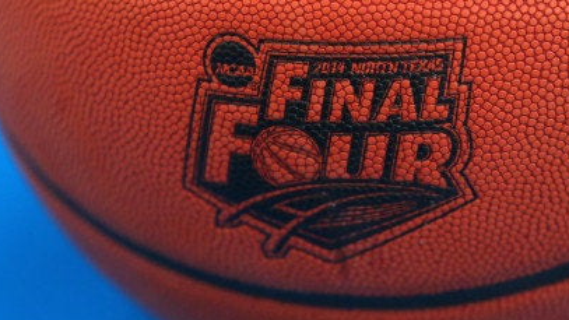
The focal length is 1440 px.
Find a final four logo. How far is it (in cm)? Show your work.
Position in the image: (329, 141)
Edges: (189, 144), (469, 136)
Span in pixels = √((469 - 189)² + (144 - 136)²) = 280 px
True span ≈ 7.2 cm
Distance from the camera = focal length · true span / span in pixels = 1440 · 7.2 / 280 = 37.0 cm
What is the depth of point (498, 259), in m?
0.390
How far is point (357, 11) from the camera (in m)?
0.360
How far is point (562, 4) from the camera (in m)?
0.359
